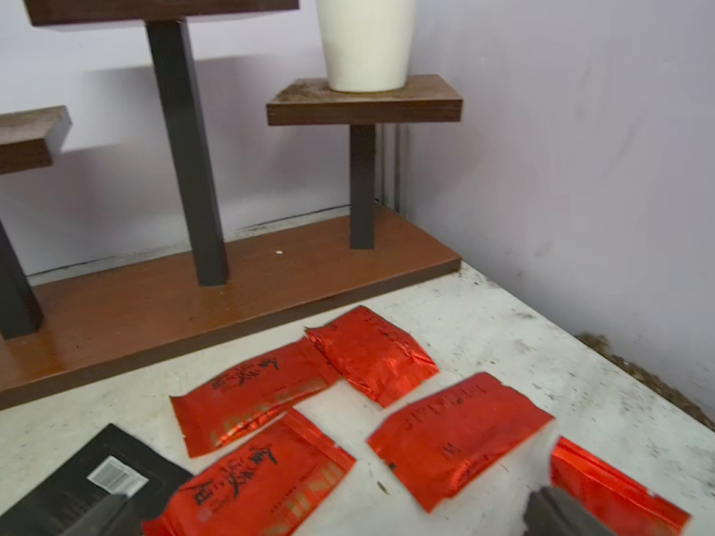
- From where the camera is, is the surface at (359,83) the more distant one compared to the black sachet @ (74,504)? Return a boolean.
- true
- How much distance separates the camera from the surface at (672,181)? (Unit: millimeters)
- It's roughly 273 mm from the lens.
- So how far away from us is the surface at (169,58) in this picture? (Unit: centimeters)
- The depth is 29 cm.
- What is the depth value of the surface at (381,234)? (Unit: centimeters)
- 46 cm from the camera.
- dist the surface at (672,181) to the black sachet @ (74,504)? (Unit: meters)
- It's about 0.40 m.
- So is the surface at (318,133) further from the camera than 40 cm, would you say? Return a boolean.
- true
